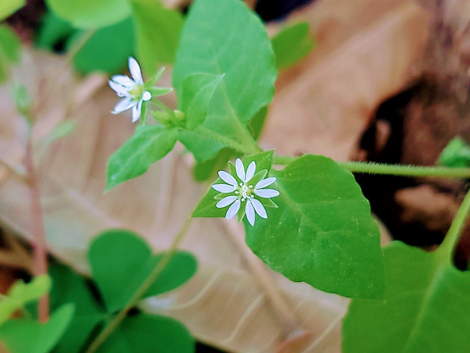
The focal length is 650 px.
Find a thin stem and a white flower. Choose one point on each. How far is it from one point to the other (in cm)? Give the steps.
Thin stem: at (37, 230), depth ≈ 12.0 cm
White flower: at (244, 192), depth ≈ 8.3 cm
Gap in the image plane ≈ 3.9 cm
Depth gap = 12.0 - 8.3 = 3.7 cm
Straight-line distance = √(gap in the image plane² + depth gap²) = √(3.9² + 3.7²) = 5.4 cm
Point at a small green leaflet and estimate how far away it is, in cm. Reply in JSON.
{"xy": [321, 230], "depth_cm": 8.3}
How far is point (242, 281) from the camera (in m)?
0.118
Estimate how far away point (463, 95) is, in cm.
12.1
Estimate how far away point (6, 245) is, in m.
0.133
